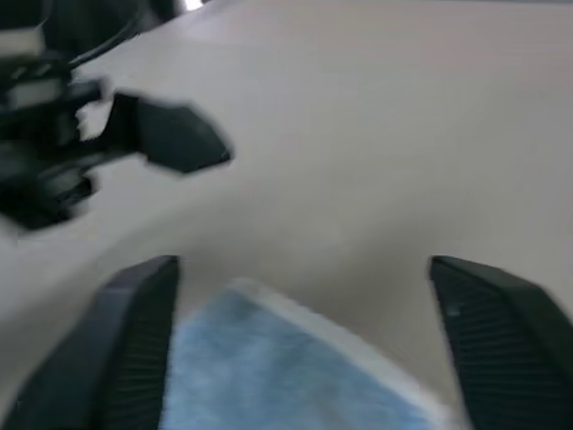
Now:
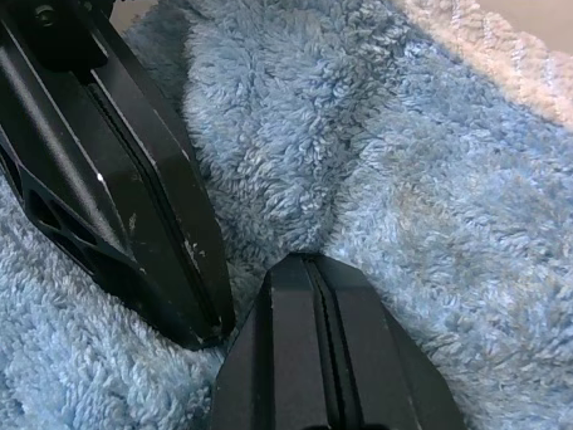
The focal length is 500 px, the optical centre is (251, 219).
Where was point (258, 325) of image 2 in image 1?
on the gripper
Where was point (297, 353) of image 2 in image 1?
out of view
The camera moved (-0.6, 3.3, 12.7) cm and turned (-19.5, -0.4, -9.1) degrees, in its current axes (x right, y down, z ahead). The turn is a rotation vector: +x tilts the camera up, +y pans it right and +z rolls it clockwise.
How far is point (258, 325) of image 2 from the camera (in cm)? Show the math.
In image 1: it moves with the camera, so can't triangulate
Depth: about 7.2 cm
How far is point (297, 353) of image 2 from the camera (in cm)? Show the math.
In image 1: out of view, so can't triangulate
Depth: about 6.6 cm
